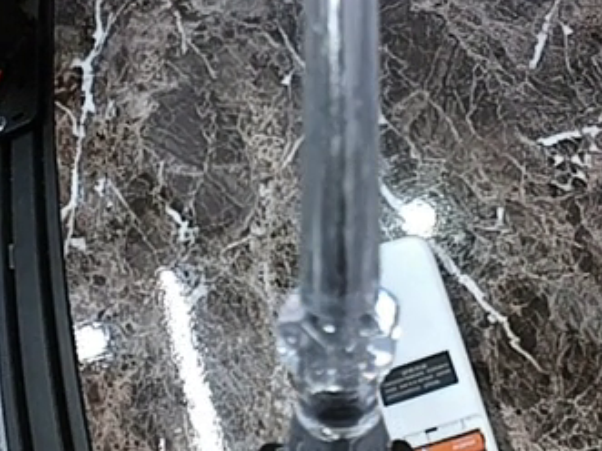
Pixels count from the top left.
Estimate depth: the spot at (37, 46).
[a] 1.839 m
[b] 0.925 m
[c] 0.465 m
c

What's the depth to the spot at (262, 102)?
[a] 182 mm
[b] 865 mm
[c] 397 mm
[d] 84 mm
c

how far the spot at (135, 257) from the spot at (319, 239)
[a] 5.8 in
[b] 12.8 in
b

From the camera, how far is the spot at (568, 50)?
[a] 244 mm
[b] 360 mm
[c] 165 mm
b

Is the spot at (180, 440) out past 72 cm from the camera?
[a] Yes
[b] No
b

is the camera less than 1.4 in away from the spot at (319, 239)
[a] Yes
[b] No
b

